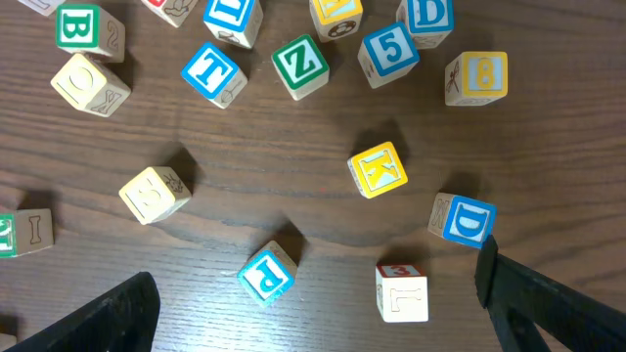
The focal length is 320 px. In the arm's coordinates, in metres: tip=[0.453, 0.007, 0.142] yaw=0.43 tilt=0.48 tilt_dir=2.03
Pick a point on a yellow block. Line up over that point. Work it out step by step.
Yellow block: at (377, 169)
Spot straight below the gripper: (312, 229)
Error right in the picture ≈ 0.042 m
Error up in the picture ≈ 0.044 m
Picture right, in the arm's axes = (cos(yaw), sin(yaw)) = (cos(0.43), sin(0.43)) = (0.909, 0.417)
Picture up, in the arm's axes = (-sin(yaw), cos(yaw)) = (-0.417, 0.909)
Move = error right × picture right + error up × picture up = 0.042 × (0.909, 0.417) + 0.044 × (-0.417, 0.909) = (0.020, 0.058) m
Goal = tip + move = (0.453, 0.007) + (0.020, 0.058) = (0.473, 0.065) m
Distance to move = √(0.020² + 0.058²) = 0.061 m
Lined up before the move (within 0.02 m)? 0.061 ≥ 0.02, so no
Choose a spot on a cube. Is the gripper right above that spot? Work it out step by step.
Cube: at (300, 65)
Spot straight below the gripper: (312, 229)
Error right in the picture ≈ -0.009 m
Error up in the picture ≈ 0.114 m
Picture right, in the arm's axes = (cos(yaw), sin(yaw)) = (cos(0.43), sin(0.43)) = (0.909, 0.417)
Picture up, in the arm's axes = (-sin(yaw), cos(yaw)) = (-0.417, 0.909)
Move = error right × picture right + error up × picture up = -0.009 × (0.909, 0.417) + 0.114 × (-0.417, 0.909) = (-0.056, 0.100) m
Goal = tip + move = (0.453, 0.007) + (-0.056, 0.100) = (0.397, 0.107) m
Distance to move = √((-0.056)² + 0.100²) = 0.115 m
Lined up (within 0.02 m)? 0.115 ≥ 0.02, so no
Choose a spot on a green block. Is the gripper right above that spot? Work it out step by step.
Green block: at (76, 16)
Spot straight below the gripper: (312, 229)
Error right in the picture ≈ -0.165 m
Error up in the picture ≈ 0.148 m
Picture right, in the arm's axes = (cos(yaw), sin(yaw)) = (cos(0.43), sin(0.43)) = (0.909, 0.417)
Picture up, in the arm's axes = (-sin(yaw), cos(yaw)) = (-0.417, 0.909)
Move = error right × picture right + error up × picture up = -0.165 × (0.909, 0.417) + 0.148 × (-0.417, 0.909) = (-0.212, 0.066) m
Goal = tip + move = (0.453, 0.007) + (-0.212, 0.066) = (0.241, 0.073) m
Distance to move = √((-0.212)² + 0.066²) = 0.222 m
Lined up (within 0.02 m)? 0.222 ≥ 0.02, so no
